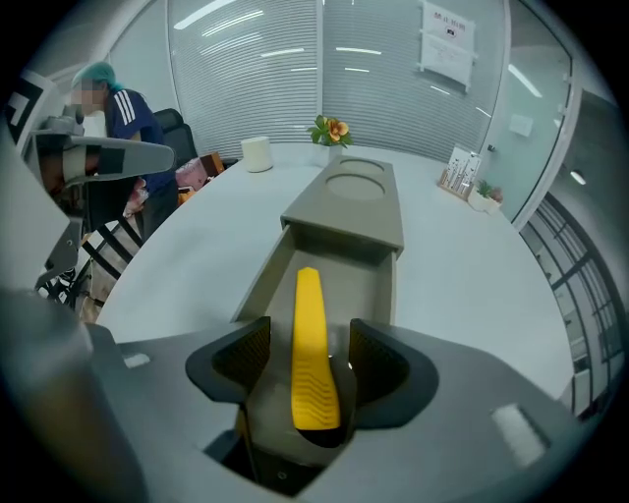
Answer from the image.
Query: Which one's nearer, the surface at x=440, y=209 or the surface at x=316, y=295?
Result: surface at x=316, y=295
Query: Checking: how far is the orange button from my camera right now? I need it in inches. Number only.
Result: not in frame
